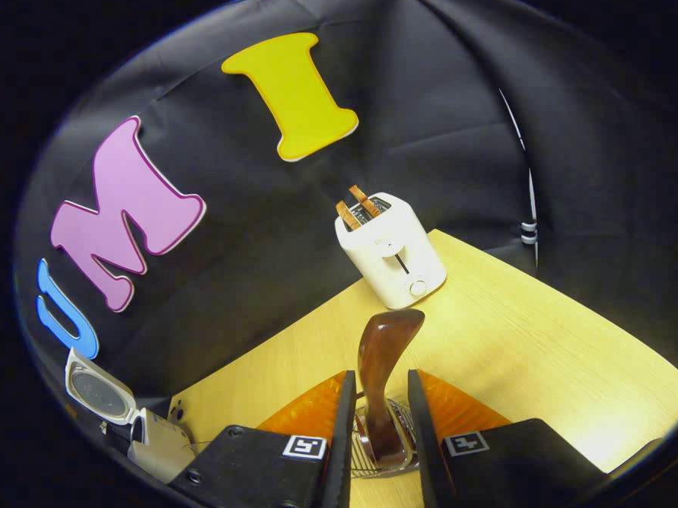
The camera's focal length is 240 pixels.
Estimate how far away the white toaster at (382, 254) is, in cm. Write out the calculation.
True size ≈ 12.4 cm
Edges: (359, 270), (423, 229)
Size in the image = √((423 - 359)² + (270 - 229)²) = 76 px
Depth = focal length × true size / size in the image = 240 × 12.4 / 76 = 39.2 cm
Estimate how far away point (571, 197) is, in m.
0.373
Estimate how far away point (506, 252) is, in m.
0.609
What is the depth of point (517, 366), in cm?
23.4
